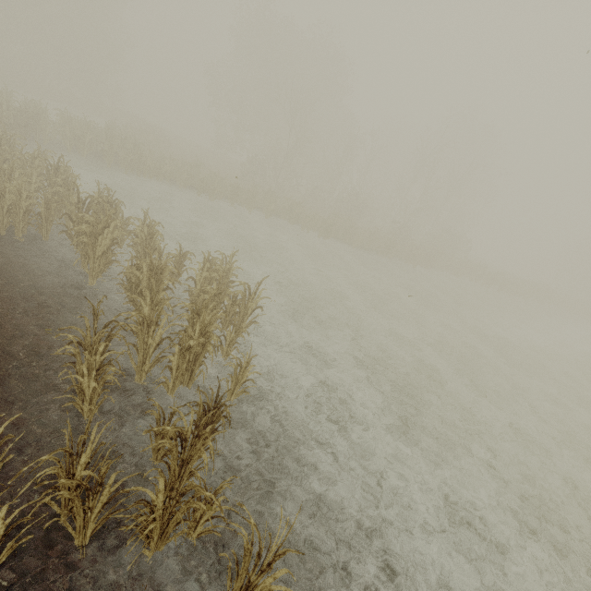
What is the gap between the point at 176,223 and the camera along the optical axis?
1468 centimetres

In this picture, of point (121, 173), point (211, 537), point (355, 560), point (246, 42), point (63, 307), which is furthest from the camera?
point (246, 42)

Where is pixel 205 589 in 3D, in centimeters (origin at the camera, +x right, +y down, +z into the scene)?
(-112, 367, 369)

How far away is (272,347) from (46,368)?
5.05 metres

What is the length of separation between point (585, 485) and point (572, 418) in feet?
14.9

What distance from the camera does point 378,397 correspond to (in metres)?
8.49

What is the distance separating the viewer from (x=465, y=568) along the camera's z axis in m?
5.21

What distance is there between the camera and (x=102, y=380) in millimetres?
4590

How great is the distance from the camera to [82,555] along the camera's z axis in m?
3.54

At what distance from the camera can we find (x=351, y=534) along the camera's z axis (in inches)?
195

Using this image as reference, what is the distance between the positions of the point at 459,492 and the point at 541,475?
12.3 ft

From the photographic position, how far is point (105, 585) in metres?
3.40

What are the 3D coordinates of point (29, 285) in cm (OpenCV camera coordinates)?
(-636, -23, 705)

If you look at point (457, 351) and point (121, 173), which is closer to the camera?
point (457, 351)

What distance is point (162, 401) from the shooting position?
18.8 ft

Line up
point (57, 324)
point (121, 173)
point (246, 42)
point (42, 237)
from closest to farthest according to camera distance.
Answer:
1. point (57, 324)
2. point (42, 237)
3. point (121, 173)
4. point (246, 42)

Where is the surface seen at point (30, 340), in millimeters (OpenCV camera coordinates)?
(-5180, 877, 5785)

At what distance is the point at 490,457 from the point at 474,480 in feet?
4.82

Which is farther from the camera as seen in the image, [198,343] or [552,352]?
[552,352]

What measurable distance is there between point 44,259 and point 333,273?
1272cm

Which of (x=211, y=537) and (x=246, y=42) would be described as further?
(x=246, y=42)
